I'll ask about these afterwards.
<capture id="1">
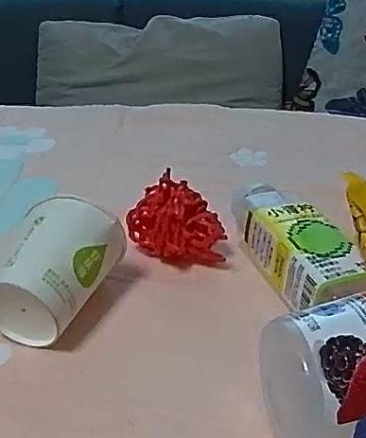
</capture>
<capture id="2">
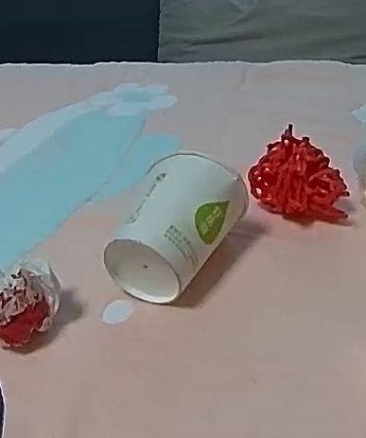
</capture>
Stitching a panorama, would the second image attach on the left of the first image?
Yes.
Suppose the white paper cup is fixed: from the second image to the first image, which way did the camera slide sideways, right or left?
Right.
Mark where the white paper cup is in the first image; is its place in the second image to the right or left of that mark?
Right.
